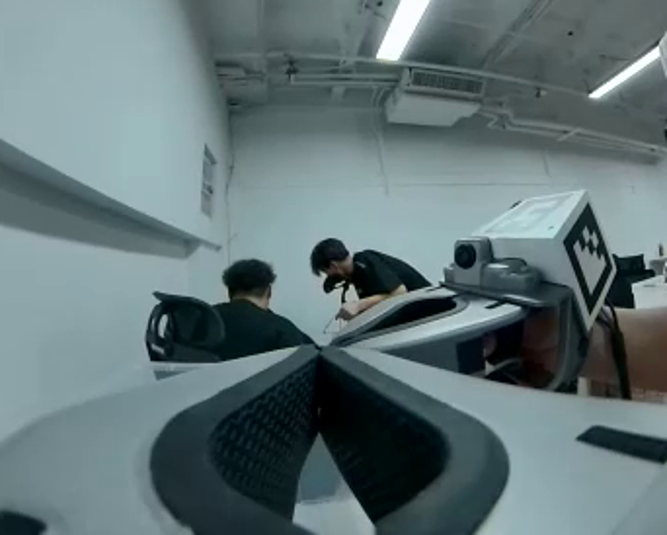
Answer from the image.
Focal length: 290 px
Camera-to-point (500, 153) range in m?
Answer: 3.2 m
Could you work out the distance between point (281, 153) and point (537, 174) in m?
Answer: 3.2 m
Kindly provide the distance between point (389, 164) and point (422, 73). Give it in m.
Answer: 1.0 m
Please tell me whether point (367, 166) or point (135, 88) is farther from the camera.
Answer: point (367, 166)
Of point (422, 73) and point (537, 174), which has the smaller depth?
Answer: point (422, 73)
Checking: how far is point (389, 164) from my camera right now in m?
Answer: 3.0 m
What's the depth to point (281, 153) in m?
Answer: 2.8 m
